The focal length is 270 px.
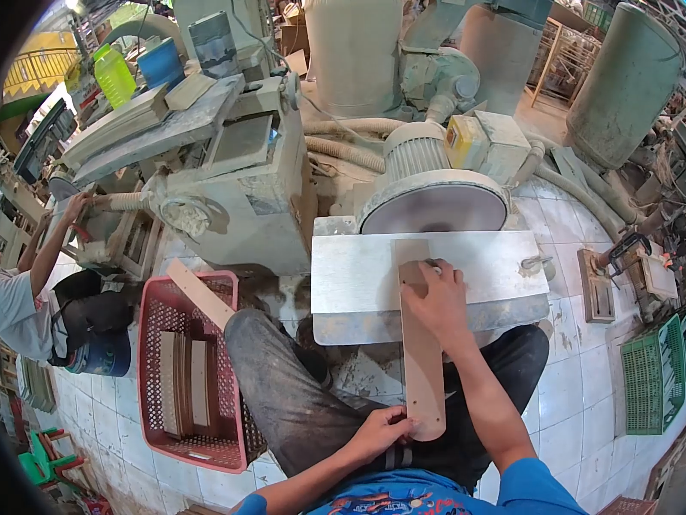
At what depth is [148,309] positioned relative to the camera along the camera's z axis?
0.739 m

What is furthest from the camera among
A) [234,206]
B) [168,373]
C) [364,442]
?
[168,373]

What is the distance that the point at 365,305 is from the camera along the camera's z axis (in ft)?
1.521

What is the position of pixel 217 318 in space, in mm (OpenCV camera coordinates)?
(-369, 176, 693)

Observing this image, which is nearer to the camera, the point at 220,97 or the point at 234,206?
the point at 220,97

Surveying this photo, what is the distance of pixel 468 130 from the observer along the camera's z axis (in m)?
0.399

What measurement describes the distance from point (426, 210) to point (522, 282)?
261 millimetres

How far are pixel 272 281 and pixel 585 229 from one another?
1694 mm

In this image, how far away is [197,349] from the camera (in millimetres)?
880

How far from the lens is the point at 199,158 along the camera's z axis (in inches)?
22.69

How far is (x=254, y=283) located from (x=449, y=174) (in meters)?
0.929

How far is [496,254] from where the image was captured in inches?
19.09

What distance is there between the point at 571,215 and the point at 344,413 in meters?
1.551

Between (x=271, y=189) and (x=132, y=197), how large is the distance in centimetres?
70.9

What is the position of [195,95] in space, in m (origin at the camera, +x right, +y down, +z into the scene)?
(-0.297, -0.310, 0.382)

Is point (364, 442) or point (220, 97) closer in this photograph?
point (364, 442)

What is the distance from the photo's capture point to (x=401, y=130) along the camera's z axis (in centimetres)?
55.1

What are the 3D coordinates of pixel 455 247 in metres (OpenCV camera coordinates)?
(0.223, -0.020, 0.493)

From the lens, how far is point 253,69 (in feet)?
2.075

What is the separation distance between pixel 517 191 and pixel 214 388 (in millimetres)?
1752

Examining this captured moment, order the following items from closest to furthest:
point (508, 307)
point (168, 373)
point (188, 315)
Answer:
point (508, 307), point (168, 373), point (188, 315)

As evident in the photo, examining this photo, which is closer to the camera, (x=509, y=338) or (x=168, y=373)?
(x=509, y=338)

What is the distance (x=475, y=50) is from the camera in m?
1.066
